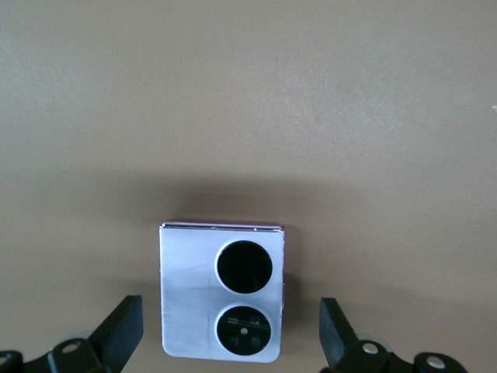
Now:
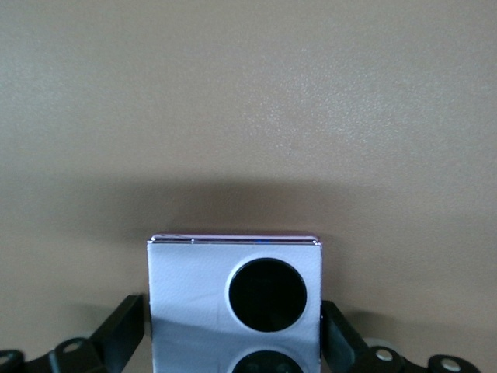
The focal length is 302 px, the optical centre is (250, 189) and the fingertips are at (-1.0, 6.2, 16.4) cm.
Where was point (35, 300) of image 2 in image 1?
[69, 271]
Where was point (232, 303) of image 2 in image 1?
[219, 272]
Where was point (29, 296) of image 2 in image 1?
[65, 268]
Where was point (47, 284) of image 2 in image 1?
[79, 259]
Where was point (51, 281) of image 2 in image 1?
[82, 257]
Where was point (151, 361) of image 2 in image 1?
[160, 313]
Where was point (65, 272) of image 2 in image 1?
[93, 250]
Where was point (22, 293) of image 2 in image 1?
[60, 266]
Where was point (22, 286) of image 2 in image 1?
[59, 261]
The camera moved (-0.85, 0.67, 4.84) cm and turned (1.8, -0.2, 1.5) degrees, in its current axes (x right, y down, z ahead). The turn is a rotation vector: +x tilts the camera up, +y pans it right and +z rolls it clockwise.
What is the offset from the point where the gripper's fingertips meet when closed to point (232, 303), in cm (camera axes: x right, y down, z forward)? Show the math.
Match in image 1: (219, 272)
Lens distortion: small
Without the rotation = (219, 272) rotated by (-1.8, 0.2, -1.5) degrees = (222, 283)
Disparity in y = 283 - 303 = -20 px
Pixels from centre = 283 - 189 = 94 px
Depth = (focal length * move down - pixels from centre * move ahead) / disparity = (302 * 0.67 - 94 * 4.84) / (-20) = (202.34 - 454.96) / (-20) = -252.62 / (-20) = 12.6 cm
Right of the camera = (x - centre x) * depth / focal length = (232 - 250) * 12.6 / 302 = -0.8 cm
Down from the camera = (y - centre y) * depth / focal length = (303 - 189) * 12.6 / 302 = 4.8 cm
Offset = (right, down, depth) - fingertips = (-0.8, 4.8, 12.6) - (-1.0, 6.2, 16.4) = (0.2, -1.4, -3.8) cm
Would the fingertips close on that exact spot? maybe
